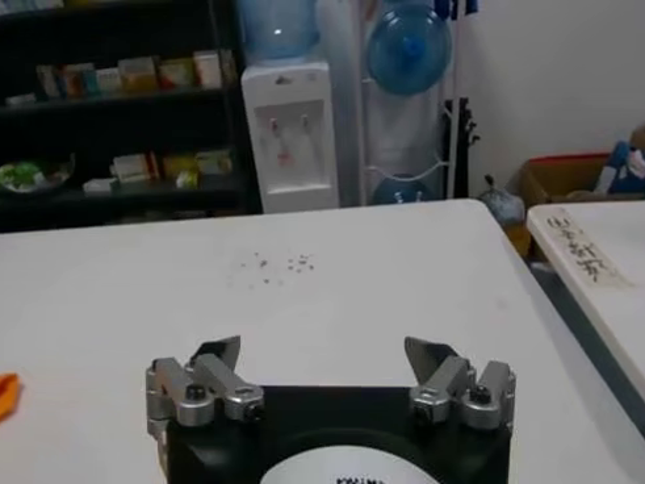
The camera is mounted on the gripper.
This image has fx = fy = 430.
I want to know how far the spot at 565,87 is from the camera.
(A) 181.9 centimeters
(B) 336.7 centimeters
(A)
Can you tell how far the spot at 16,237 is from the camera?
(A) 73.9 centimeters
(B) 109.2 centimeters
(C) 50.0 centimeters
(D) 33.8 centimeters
(A)
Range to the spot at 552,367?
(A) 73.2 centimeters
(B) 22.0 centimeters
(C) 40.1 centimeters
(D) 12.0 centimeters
(C)
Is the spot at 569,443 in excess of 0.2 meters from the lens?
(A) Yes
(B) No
(A)
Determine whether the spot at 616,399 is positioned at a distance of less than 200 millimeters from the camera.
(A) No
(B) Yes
(A)
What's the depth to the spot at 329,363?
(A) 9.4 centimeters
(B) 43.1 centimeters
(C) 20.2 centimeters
(B)
